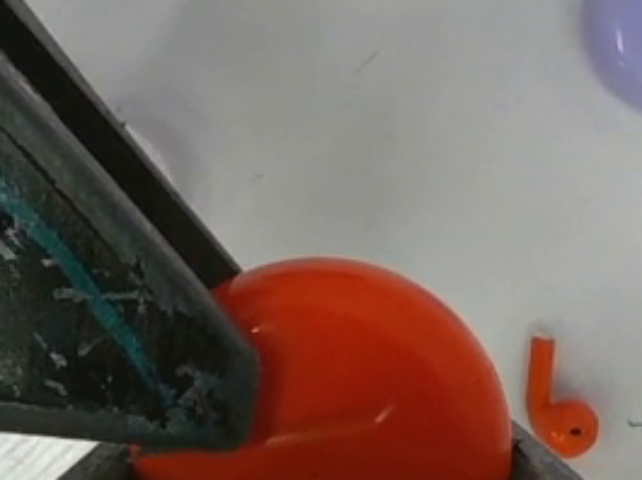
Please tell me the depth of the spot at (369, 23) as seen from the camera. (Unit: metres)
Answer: 0.262
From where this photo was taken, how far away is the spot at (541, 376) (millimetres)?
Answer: 242
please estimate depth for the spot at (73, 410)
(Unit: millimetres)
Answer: 103
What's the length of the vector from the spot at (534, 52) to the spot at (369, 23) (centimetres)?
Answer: 4.5
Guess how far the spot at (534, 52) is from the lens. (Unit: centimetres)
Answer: 25.5
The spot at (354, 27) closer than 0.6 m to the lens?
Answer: yes
